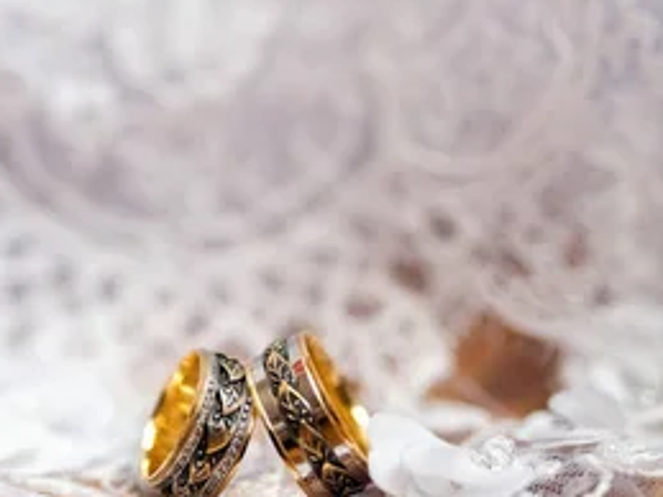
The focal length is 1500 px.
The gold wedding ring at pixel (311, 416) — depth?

7.5 inches

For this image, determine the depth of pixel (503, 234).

10.4 inches

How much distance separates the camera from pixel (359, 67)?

11.2 inches

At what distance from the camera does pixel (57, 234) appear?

11.1 inches

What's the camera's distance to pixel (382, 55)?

11.2 inches

